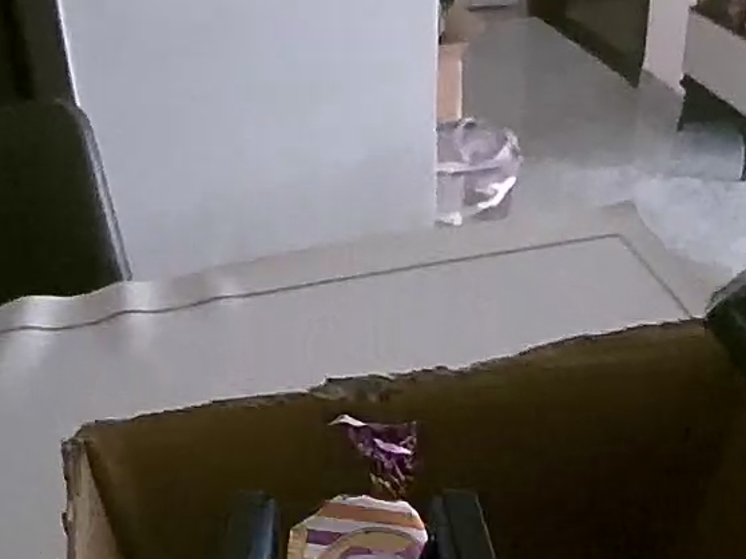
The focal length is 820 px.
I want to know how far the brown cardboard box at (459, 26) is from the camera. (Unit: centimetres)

~182.7 centimeters

